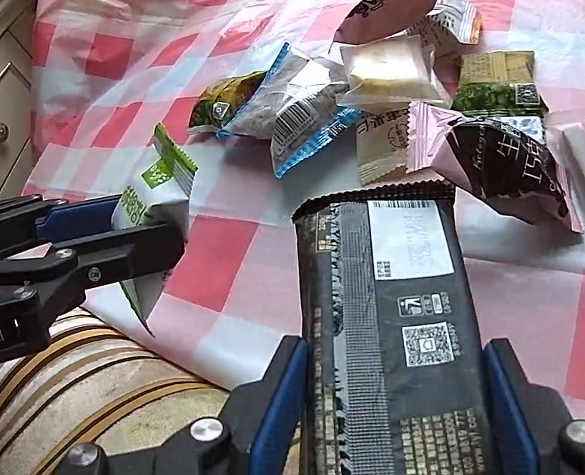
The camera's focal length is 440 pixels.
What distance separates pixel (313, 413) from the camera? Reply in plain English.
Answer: About 10.9 centimetres.
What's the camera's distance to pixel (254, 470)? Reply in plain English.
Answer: The depth is 7.5 centimetres.
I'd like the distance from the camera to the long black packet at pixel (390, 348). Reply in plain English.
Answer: It's about 11.6 centimetres away.
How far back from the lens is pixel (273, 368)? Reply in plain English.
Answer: I'd say 10.6 centimetres.
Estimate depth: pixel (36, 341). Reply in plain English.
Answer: Around 11.9 centimetres.
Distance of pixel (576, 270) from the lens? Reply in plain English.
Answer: Roughly 15.3 centimetres.
